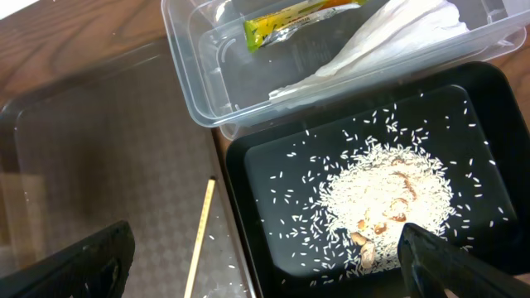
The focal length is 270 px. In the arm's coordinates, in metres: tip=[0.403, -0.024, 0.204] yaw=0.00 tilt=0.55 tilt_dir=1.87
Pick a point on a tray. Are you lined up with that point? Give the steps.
Tray: pixel (469, 87)
Where the gripper would land: (296, 196)
Gap right in the picture ≈ 0.176 m
Gap up in the picture ≈ 0.114 m
Picture right, in the arm's axes = (cos(yaw), sin(yaw)) = (cos(0.00), sin(0.00)) = (1.000, 0.000)
Picture up, in the arm's axes = (-sin(yaw), cos(yaw)) = (0.000, 1.000)
Move = gap right * picture right + gap up * picture up = 0.176 * (1.000, 0.000) + 0.114 * (0.000, 1.000) = (0.176, 0.114) m
Goal = tip + move = (0.403, -0.024) + (0.176, 0.114) = (0.579, 0.090) m
Distance to move = sqrt(0.176^2 + 0.114^2) = 0.210 m
Lined up (within 0.02 m)? 0.210 >= 0.02, so no
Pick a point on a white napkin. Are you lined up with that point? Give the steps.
White napkin: pixel (411, 24)
Where the gripper would land: (296, 196)
Gap right in the picture ≈ 0.119 m
Gap up in the picture ≈ 0.179 m
Picture right, in the arm's axes = (cos(yaw), sin(yaw)) = (cos(0.00), sin(0.00)) = (1.000, 0.000)
Picture up, in the arm's axes = (-sin(yaw), cos(yaw)) = (0.000, 1.000)
Move = gap right * picture right + gap up * picture up = 0.119 * (1.000, 0.000) + 0.179 * (0.000, 1.000) = (0.119, 0.179) m
Goal = tip + move = (0.403, -0.024) + (0.119, 0.179) = (0.522, 0.155) m
Distance to move = sqrt(0.119^2 + 0.179^2) = 0.215 m
Lined up (within 0.02 m)? 0.215 >= 0.02, so no
